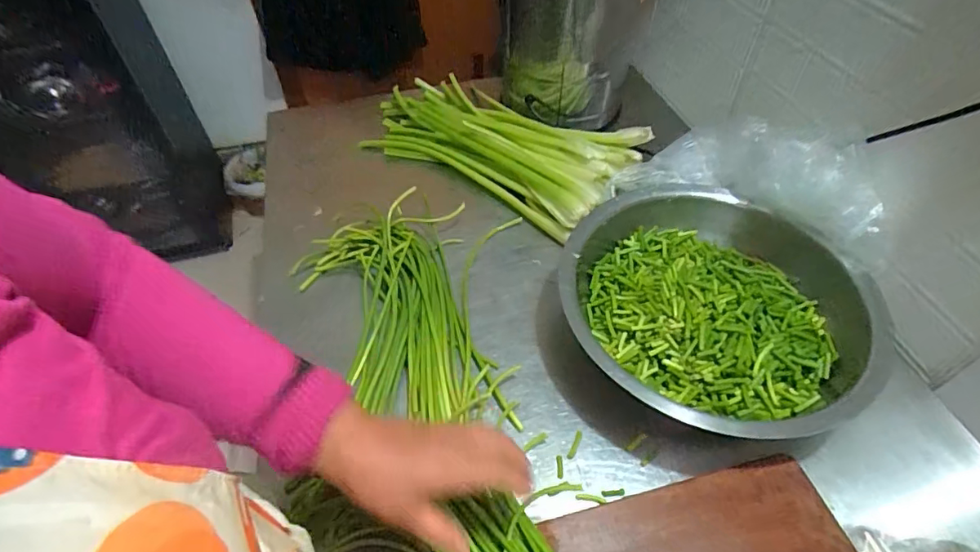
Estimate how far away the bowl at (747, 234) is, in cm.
63.2
